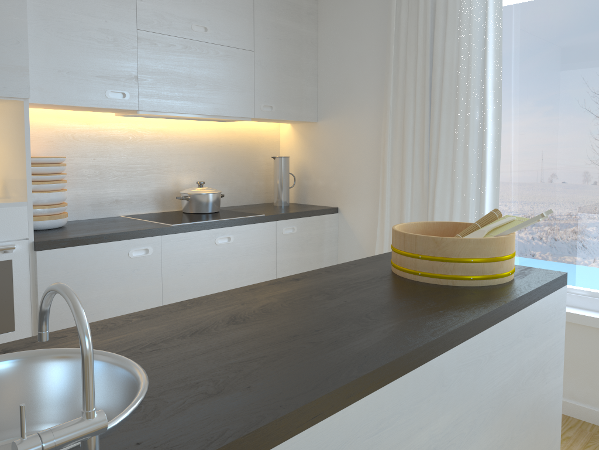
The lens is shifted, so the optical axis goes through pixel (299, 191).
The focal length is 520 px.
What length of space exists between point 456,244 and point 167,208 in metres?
2.26

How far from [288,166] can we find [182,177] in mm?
771

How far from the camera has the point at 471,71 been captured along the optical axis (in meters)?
2.81

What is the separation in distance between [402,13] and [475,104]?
0.75 meters

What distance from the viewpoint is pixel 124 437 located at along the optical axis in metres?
0.68

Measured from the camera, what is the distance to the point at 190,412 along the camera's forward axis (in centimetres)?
75

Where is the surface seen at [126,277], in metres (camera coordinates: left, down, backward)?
(0.84, 0.41, -2.50)

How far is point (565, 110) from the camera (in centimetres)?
266

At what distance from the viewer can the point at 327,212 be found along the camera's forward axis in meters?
3.55

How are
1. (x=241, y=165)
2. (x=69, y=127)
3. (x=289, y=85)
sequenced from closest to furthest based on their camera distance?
(x=69, y=127) < (x=289, y=85) < (x=241, y=165)

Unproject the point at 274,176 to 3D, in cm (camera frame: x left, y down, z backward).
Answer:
(18, -11, -375)

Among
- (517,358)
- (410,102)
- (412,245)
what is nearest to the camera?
(517,358)

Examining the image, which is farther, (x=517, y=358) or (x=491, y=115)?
(x=491, y=115)

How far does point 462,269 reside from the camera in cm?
147

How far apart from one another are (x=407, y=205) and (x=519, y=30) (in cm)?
114

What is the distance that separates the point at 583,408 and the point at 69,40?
308cm

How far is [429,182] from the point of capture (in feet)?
9.85

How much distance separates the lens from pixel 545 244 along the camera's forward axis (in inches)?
109

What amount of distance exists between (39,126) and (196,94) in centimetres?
85

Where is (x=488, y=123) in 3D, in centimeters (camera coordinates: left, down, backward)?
(-101, -37, -278)

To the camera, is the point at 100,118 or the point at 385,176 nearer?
the point at 100,118

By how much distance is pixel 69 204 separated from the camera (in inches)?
113

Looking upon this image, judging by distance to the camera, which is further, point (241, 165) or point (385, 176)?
point (241, 165)
